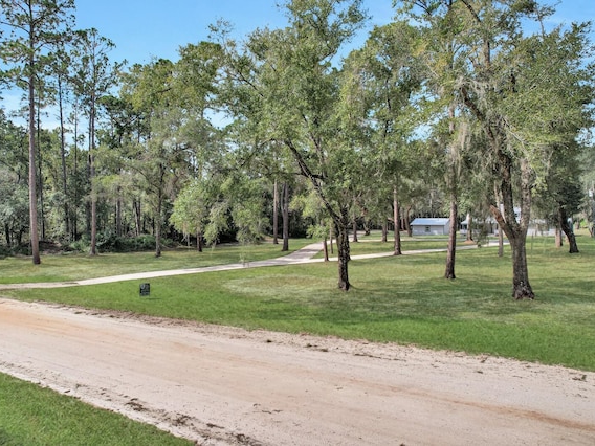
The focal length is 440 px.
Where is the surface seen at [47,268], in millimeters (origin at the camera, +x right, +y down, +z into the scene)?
(-13263, 2419, 23500)

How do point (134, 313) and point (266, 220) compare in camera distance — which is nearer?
point (134, 313)

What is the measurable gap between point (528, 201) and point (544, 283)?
17.6ft

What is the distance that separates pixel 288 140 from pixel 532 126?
20.7 ft

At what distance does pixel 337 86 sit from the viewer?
46.0ft

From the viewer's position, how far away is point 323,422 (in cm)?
503

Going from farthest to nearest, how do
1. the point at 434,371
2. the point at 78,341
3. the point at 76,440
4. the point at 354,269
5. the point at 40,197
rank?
1. the point at 40,197
2. the point at 354,269
3. the point at 78,341
4. the point at 434,371
5. the point at 76,440

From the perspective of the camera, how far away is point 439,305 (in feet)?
41.7

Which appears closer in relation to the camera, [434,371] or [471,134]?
[434,371]

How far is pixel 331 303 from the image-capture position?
13.2 metres

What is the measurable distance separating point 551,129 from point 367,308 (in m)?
6.79

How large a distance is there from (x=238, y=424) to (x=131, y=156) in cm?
2946

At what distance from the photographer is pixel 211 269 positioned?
2266 cm

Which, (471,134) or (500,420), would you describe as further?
(471,134)

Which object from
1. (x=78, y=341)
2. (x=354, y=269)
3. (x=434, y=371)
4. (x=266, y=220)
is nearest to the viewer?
(x=434, y=371)

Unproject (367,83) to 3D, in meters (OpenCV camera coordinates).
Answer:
(2.11, -4.23, 13.42)

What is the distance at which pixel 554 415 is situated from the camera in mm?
5265

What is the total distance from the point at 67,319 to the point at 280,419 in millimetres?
7860

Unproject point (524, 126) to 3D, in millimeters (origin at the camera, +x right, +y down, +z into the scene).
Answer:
(5519, -2358, 10802)

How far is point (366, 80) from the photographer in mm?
13458

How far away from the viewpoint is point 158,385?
6.23 meters

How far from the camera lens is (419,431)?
4800mm

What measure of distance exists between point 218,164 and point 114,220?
45.3 metres
